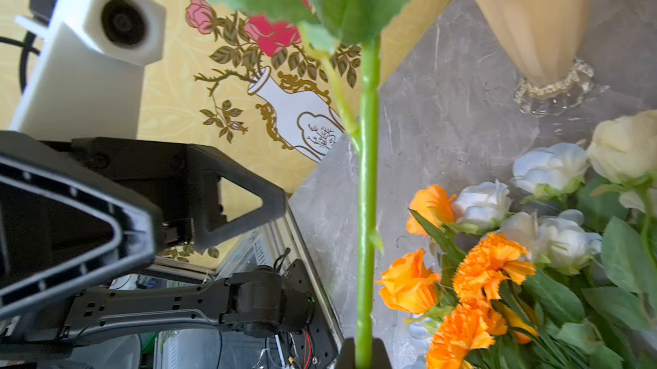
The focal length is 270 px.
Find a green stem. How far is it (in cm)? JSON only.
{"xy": [367, 221], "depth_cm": 7.4}
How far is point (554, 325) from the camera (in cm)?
24.6
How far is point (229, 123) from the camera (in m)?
0.570
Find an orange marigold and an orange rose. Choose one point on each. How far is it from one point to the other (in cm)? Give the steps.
Orange marigold: at (491, 265), depth ≈ 22.9 cm
Orange rose: at (407, 293), depth ≈ 26.4 cm
Difference in the image plane ≈ 7.2 cm
Depth difference = 26.4 - 22.9 = 3.5 cm
Straight-line distance = sqrt(difference in the image plane^2 + depth difference^2) = sqrt(7.2^2 + 3.5^2) = 8.0 cm
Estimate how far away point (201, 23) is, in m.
0.465
